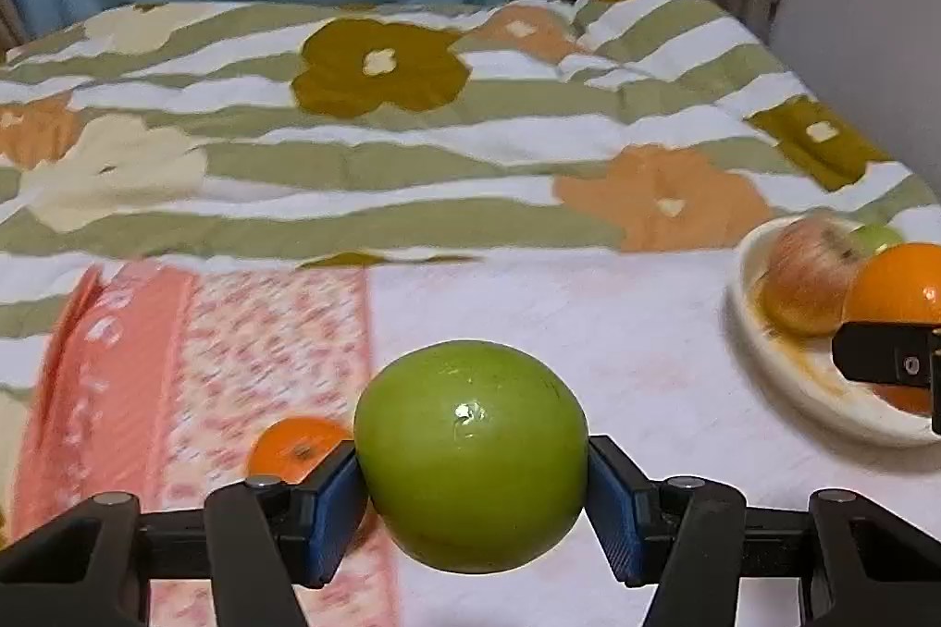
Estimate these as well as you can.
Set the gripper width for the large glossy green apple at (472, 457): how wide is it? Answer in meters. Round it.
0.05 meters
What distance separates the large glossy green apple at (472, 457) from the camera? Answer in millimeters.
126 millimeters
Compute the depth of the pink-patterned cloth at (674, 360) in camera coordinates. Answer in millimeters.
387 millimeters
